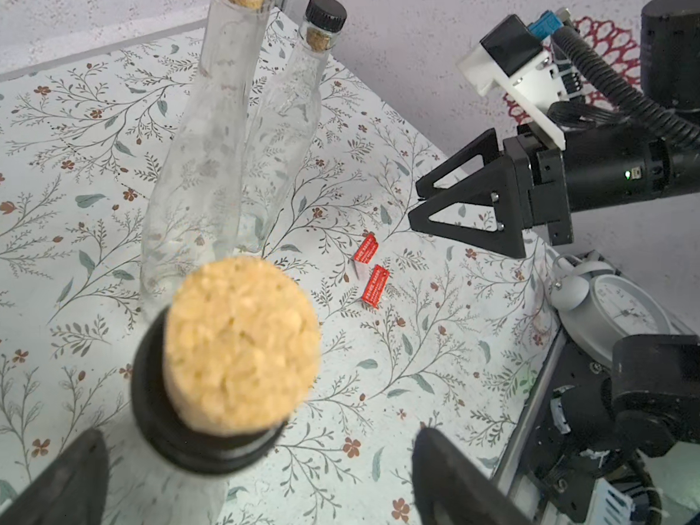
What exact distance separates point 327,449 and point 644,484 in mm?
367

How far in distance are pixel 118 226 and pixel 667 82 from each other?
45.6 centimetres

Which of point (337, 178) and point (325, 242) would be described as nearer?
point (325, 242)

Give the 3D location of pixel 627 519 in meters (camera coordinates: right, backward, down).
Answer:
(0.278, -0.508, 0.245)

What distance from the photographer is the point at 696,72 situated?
10.17 inches

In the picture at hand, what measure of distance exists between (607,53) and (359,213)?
40.4 centimetres

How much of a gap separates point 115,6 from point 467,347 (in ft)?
2.190

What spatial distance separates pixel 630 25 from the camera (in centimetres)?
58.3

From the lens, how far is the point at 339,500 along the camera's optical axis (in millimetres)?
378

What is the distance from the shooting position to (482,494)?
0.261 ft

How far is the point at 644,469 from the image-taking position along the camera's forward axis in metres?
0.536

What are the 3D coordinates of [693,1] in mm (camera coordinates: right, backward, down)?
(186, -252, -137)

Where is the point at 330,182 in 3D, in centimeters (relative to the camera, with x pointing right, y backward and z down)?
(-3.2, -55.8, -10.7)

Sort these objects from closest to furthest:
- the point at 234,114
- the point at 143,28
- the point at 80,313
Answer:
the point at 234,114
the point at 80,313
the point at 143,28

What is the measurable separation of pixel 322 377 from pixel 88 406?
0.717 ft

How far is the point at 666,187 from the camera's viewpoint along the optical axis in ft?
0.994

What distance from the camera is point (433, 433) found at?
97mm

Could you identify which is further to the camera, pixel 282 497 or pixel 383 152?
pixel 383 152

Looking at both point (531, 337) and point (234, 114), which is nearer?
point (234, 114)

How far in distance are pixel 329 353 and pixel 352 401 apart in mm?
49

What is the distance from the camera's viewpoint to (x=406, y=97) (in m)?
0.776

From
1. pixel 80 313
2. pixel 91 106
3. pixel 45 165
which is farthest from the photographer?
pixel 91 106

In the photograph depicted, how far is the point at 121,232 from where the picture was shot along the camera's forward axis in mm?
388
